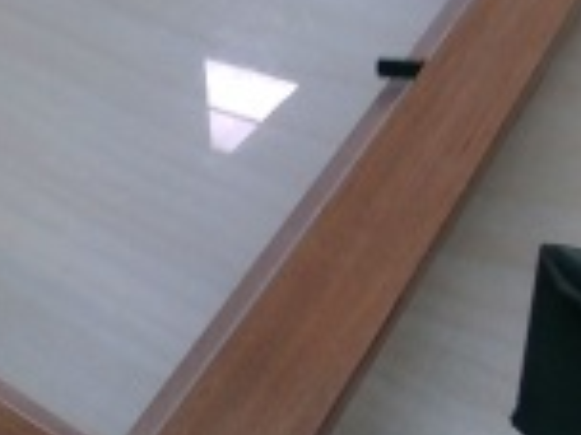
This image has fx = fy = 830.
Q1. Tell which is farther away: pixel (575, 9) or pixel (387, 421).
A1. Pixel (575, 9).

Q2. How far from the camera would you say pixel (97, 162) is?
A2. 18.8 centimeters.

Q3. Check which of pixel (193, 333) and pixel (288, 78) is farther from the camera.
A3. Pixel (288, 78).

